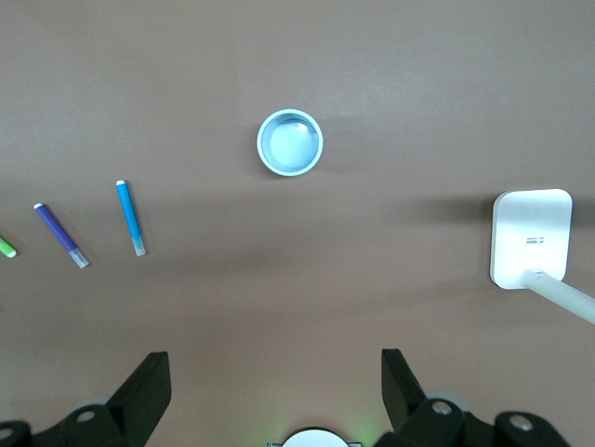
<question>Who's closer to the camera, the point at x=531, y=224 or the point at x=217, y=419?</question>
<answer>the point at x=531, y=224</answer>
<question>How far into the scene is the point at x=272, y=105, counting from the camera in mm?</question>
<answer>575 millimeters</answer>
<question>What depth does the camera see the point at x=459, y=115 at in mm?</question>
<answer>568 millimeters</answer>
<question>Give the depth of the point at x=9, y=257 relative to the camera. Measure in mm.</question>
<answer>649 millimeters</answer>
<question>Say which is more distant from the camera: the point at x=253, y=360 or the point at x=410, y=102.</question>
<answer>the point at x=253, y=360</answer>
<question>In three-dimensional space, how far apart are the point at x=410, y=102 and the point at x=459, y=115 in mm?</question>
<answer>81 millimeters</answer>
